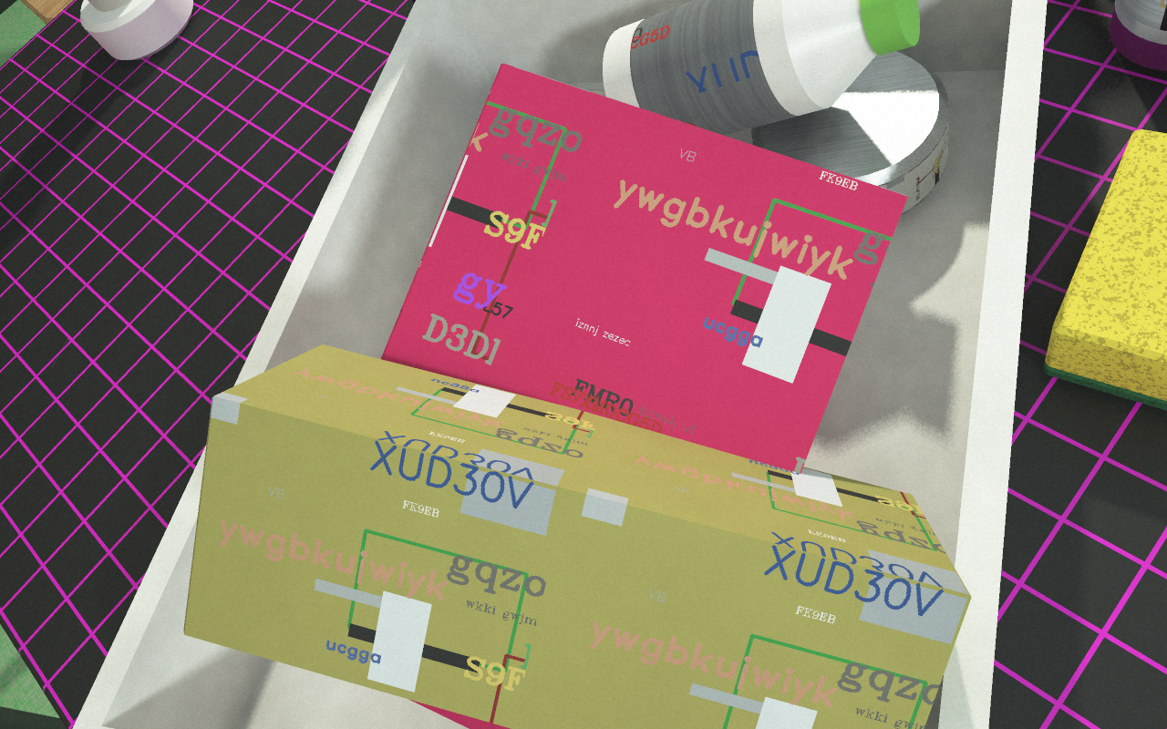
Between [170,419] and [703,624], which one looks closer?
[703,624]

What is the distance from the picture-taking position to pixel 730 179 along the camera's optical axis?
0.303m

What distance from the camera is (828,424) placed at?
0.375 metres

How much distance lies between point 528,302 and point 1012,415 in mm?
158

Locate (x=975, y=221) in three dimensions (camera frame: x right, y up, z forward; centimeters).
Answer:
(17.1, 6.2, 39.9)

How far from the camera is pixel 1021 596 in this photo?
0.325 meters

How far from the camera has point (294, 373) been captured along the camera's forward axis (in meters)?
0.276

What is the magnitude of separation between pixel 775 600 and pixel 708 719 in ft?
0.128

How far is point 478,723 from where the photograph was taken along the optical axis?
298mm

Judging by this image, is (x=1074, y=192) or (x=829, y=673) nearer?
(x=829, y=673)

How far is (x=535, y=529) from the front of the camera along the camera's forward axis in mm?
239

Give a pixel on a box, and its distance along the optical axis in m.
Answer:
(556, 561), 0.241 m

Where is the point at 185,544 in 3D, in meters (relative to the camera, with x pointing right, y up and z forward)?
(-0.155, -0.070, 0.357)

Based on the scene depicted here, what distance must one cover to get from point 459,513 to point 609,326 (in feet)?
0.301

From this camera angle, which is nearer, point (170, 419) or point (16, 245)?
point (170, 419)

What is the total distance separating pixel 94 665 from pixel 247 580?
0.791ft

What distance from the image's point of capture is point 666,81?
39.0cm

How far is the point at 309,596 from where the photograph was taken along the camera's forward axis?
0.831 feet
